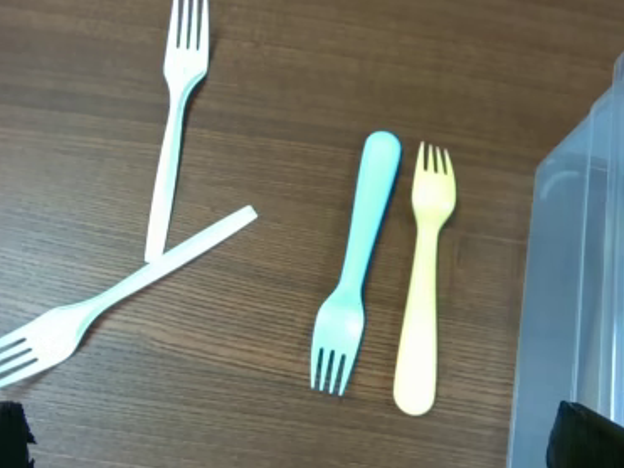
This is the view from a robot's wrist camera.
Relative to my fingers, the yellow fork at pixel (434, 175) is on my right.
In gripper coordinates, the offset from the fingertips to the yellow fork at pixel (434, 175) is 85 mm right, 38 mm down and 236 mm forward.
